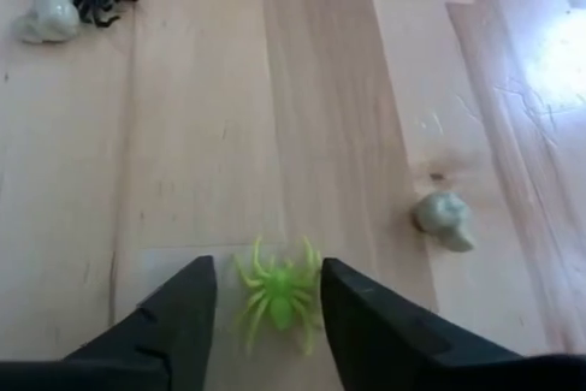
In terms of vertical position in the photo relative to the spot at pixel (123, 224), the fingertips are further down.
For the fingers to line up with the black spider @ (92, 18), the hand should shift 2.3 in to the left.
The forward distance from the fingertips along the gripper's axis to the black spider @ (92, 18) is 1.8 in.
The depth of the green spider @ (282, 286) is 4.4 in.
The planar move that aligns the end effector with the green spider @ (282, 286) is 0.1 in to the right and 0.1 in down.
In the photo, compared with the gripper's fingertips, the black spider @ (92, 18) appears higher.
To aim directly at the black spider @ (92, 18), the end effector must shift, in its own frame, up.
